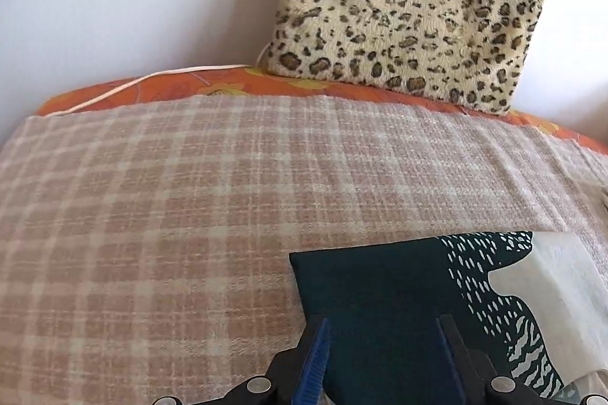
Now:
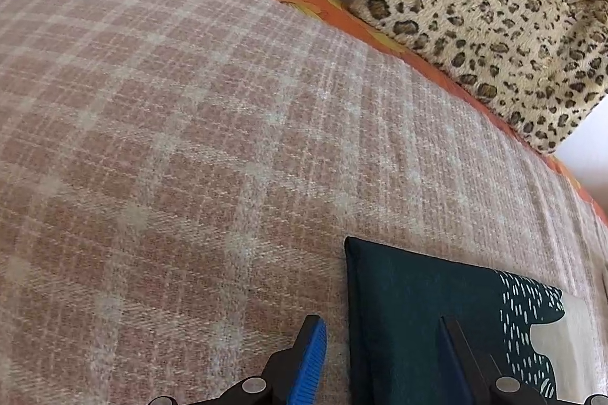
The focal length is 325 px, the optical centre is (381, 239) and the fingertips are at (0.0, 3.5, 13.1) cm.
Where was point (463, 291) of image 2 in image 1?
[405, 264]
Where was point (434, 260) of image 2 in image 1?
[373, 247]
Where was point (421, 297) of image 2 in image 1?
[360, 280]
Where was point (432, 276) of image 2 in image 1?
[369, 261]
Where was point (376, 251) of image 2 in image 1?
[311, 257]
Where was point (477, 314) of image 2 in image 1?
[427, 281]
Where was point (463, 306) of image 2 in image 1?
[408, 277]
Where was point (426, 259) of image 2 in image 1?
[364, 249]
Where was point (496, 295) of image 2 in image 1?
[442, 258]
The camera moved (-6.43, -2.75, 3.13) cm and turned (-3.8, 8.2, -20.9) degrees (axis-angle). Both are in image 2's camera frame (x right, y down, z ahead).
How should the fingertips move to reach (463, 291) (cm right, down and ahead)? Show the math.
Same point in image 1: (405, 264)
Lens distortion: small
Corrected for the turn = (405, 264) rotated by (3.8, -8.2, 20.9) degrees = (353, 241)
Parallax in x = 353 − 463 = -110 px
Pixels from centre = 353 − 381 = -28 px
Depth = (focal length × move right − pixels from centre × move ahead) ÷ parallax = (325 × (-6.43) − (-28) × 3.13) ÷ (-110) = (-2089.75 − (-87.64)) ÷ (-110) = -2002.11 ÷ (-110) = 18.2 cm
Right of the camera = (x − centre x) × depth ÷ focal length = (463 − 381) × 18.2 ÷ 325 = 4.6 cm
Down from the camera = (y − centre y) × depth ÷ focal length = (291 − 239) × 18.2 ÷ 325 = 2.9 cm
Offset = (right, down, depth) − fingertips = (4.6, 2.9, 18.2) − (0.0, 3.5, 13.1) = (4.6, -0.6, 5.1) cm
Is that point where the fingertips would close? no
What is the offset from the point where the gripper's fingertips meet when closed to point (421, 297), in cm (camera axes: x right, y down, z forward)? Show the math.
Same point in image 1: (360, 280)
Lens distortion: small
Corrected for the turn = (360, 280) rotated by (3.8, -8.2, 20.9) degrees = (304, 241)
Parallax in x = 304 − 421 = -117 px
Pixels from centre = 304 − 381 = -77 px
Depth = (focal length × move right − pixels from centre × move ahead) ÷ parallax = (325 × (-6.43) − (-77) × 3.13) ÷ (-117) = (-2089.75 − (-241.01)) ÷ (-117) = -1848.74 ÷ (-117) = 15.8 cm
Right of the camera = (x − centre x) × depth ÷ focal length = (421 − 381) × 15.8 ÷ 325 = 1.9 cm
Down from the camera = (y − centre y) × depth ÷ focal length = (297 − 239) × 15.8 ÷ 325 = 2.8 cm
Offset = (right, down, depth) − fingertips = (1.9, 2.8, 15.8) − (0.0, 3.5, 13.1) = (1.9, -0.7, 2.7) cm
Is that point where the fingertips would close? no
